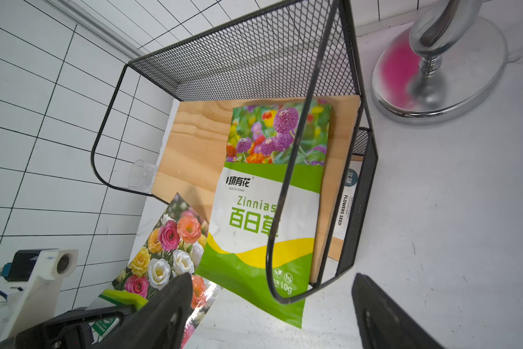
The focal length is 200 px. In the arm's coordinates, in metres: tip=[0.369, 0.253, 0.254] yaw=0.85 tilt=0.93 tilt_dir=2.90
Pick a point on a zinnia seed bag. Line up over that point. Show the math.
Zinnia seed bag: pixel (262, 132)
Where the gripper would land: (322, 271)
Offset right in the image ≈ -0.050 m
Offset up in the image ≈ 0.122 m
Image right, in the arm's axes = (cos(yaw), sin(yaw)) = (cos(0.85), sin(0.85)) = (0.660, 0.751)
Image up, in the arm's axes = (-sin(yaw), cos(yaw)) = (-0.751, 0.660)
Move = offset right * image right + offset up * image up = -0.050 * (0.660, 0.751) + 0.122 * (-0.751, 0.660) = (-0.125, 0.043) m
Goal = tip + move = (0.369, 0.253) + (-0.125, 0.043) = (0.244, 0.296) m
Length of the move = sqrt((-0.125)^2 + 0.043^2) = 0.132 m
Lined up to begin with (within 0.02 m)? 0.132 >= 0.02, so no
